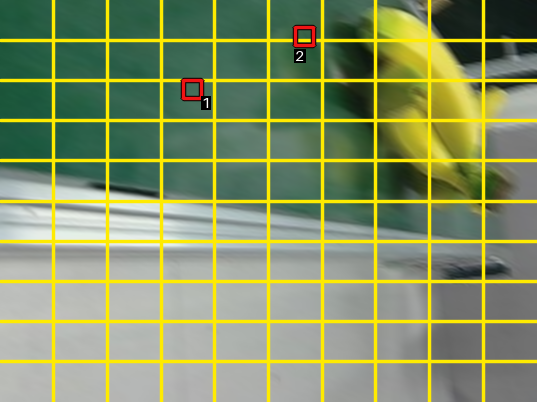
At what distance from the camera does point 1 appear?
I'd say 32.4cm.
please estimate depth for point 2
It's roughly 48.4cm from the lens.
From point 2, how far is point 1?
I get 17.9cm.
